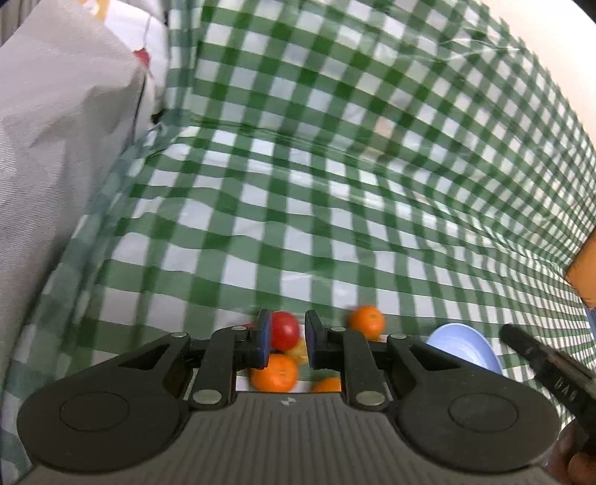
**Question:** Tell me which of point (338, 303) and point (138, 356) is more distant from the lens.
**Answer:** point (338, 303)

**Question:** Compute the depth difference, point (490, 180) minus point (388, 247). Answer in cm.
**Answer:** 11

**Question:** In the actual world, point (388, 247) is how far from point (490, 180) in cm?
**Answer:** 36

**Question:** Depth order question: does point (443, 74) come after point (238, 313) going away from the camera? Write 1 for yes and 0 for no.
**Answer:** 1

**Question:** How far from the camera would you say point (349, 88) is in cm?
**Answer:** 38

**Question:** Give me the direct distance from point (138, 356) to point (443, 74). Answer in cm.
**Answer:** 53

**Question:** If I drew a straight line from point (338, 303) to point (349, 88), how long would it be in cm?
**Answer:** 33

